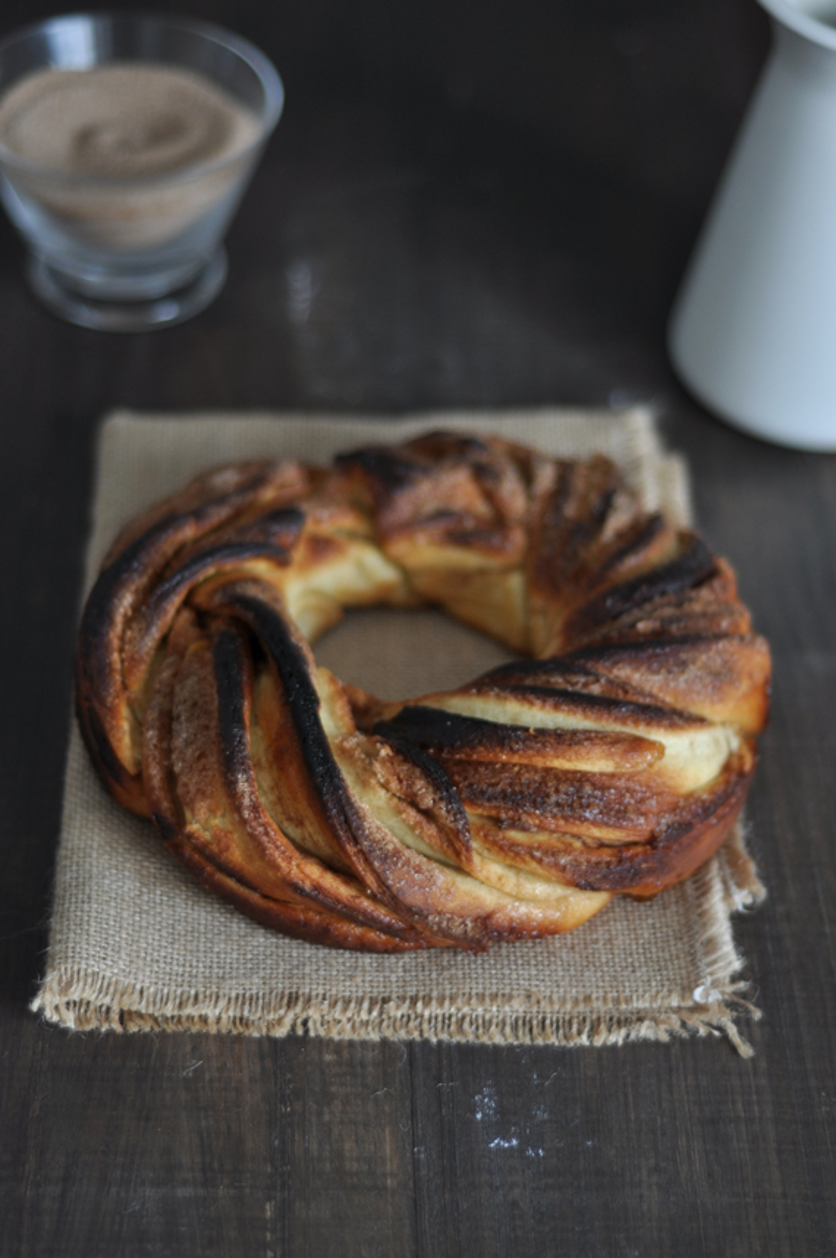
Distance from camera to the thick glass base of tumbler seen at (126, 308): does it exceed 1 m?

no

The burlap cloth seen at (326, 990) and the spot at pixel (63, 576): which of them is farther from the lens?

the spot at pixel (63, 576)

